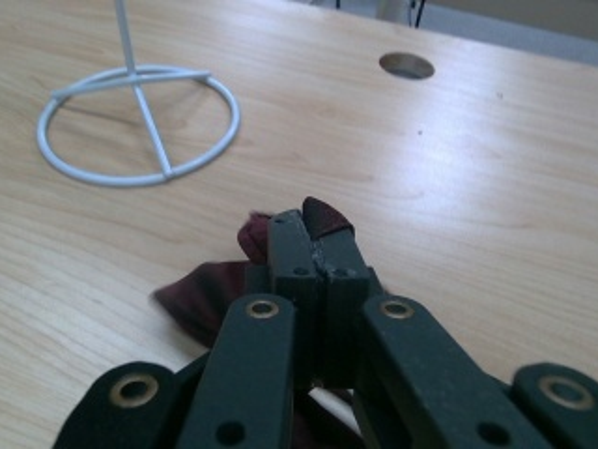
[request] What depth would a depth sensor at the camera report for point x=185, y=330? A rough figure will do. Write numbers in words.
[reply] Eighteen centimetres
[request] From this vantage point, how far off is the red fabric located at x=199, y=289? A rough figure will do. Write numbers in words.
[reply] Eighteen centimetres
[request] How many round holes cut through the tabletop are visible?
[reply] One hole
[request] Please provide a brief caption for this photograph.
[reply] Robotic gripper holding dark cloth above a wooden table
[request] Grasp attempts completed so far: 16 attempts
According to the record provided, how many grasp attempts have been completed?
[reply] A total of 16 grasp attempts have been completed.
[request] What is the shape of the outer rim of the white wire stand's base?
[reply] Circular
